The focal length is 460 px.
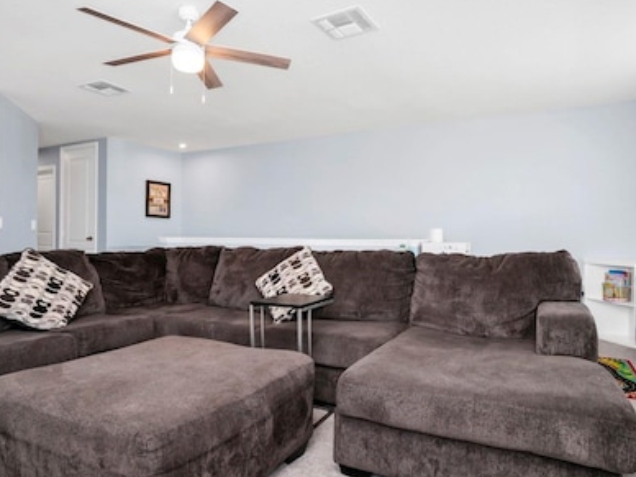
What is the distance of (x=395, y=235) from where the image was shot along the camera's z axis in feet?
19.7

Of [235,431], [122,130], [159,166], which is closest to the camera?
[235,431]

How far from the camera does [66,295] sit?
9.30ft

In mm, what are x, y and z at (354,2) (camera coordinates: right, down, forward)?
(214, -1412, 2807)

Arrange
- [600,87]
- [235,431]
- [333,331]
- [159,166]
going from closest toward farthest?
[235,431] < [333,331] < [600,87] < [159,166]

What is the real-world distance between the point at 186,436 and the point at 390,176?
5.10m

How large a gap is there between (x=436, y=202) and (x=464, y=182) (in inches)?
15.6

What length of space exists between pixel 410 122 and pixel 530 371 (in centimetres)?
438

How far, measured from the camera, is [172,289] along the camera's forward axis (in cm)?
373

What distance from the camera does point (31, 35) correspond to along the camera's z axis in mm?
3142

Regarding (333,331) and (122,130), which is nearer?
(333,331)

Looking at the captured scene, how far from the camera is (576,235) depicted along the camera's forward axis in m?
5.13

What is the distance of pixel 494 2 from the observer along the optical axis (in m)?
2.85

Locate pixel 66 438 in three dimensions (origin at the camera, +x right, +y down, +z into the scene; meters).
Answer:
(-0.75, 0.60, 1.33)

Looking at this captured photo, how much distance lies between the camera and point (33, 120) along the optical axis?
537 cm

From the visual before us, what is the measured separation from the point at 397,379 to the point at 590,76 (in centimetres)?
369

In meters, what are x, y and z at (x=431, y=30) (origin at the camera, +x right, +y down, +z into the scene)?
(0.76, -1.41, 3.20)

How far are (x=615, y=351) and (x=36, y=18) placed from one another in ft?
16.9

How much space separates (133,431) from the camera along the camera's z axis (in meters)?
1.25

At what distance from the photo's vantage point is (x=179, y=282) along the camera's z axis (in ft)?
12.2

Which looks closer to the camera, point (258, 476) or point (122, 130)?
point (258, 476)

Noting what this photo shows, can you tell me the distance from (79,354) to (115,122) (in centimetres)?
379
